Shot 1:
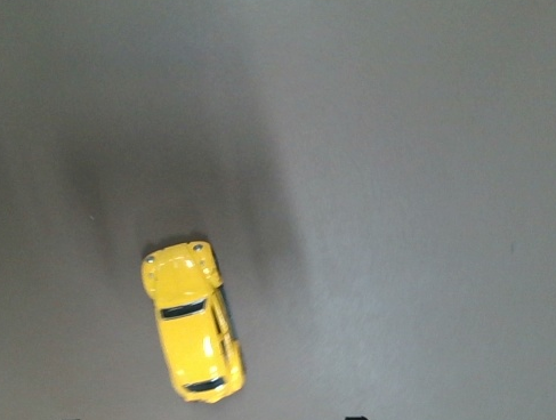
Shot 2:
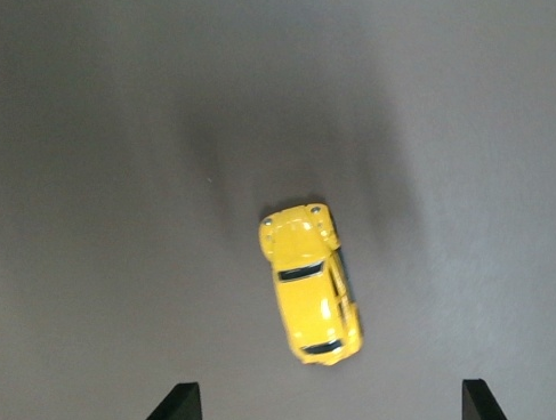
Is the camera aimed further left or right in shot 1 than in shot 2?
right
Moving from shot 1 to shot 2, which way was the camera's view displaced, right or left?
left
